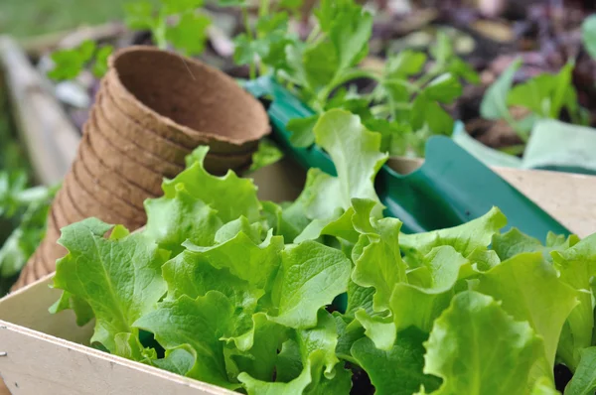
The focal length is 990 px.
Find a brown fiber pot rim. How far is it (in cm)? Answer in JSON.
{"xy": [194, 67], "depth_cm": 52.7}
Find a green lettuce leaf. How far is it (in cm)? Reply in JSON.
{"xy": [110, 276], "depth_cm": 39.3}
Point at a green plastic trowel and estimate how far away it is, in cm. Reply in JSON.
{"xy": [423, 187], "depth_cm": 46.3}
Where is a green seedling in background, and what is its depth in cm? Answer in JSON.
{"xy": [532, 99], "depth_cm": 69.4}
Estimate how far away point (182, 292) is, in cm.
37.2
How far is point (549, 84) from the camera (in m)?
0.683
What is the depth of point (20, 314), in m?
0.406
